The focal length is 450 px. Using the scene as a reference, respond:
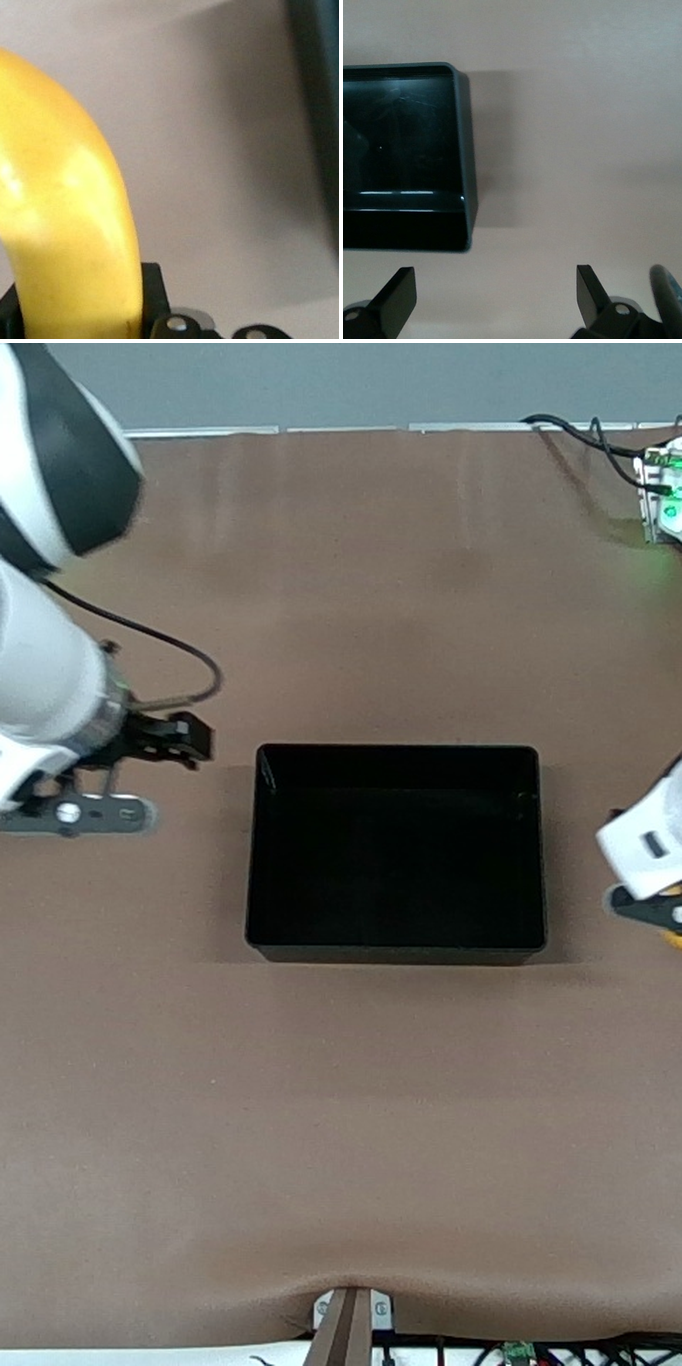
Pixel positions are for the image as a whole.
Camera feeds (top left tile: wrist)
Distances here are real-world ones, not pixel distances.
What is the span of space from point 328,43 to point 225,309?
25.4cm

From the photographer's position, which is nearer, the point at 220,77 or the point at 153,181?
the point at 220,77

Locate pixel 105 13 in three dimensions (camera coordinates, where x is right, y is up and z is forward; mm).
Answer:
(-43, 106, 297)

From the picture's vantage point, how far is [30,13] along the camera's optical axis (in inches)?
11.59

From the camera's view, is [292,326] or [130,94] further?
[292,326]

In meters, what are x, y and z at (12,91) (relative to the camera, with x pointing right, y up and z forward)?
(-0.040, 0.020, 0.110)

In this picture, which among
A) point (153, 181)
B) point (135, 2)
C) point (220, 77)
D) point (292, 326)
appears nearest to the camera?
point (135, 2)

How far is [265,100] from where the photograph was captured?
1.068 ft

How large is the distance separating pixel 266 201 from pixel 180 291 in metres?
0.11

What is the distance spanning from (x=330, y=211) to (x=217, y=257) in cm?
9.3

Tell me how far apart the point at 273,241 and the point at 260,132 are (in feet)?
0.30

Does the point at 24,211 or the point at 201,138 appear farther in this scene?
the point at 201,138

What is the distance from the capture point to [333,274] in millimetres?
388

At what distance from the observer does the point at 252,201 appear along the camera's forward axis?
14.12 inches

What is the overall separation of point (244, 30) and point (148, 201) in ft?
0.48

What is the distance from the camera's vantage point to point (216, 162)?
34.4 cm

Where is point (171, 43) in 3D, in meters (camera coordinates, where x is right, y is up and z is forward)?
(0.001, 0.086, 0.307)

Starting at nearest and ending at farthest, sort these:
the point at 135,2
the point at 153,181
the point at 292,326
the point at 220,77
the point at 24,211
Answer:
the point at 24,211, the point at 135,2, the point at 220,77, the point at 153,181, the point at 292,326

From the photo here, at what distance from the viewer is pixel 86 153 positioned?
0.379 feet

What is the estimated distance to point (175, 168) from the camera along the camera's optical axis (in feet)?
1.13

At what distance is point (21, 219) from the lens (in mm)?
113

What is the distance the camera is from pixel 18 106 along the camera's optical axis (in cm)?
11.0

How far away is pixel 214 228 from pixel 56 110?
26.8 centimetres
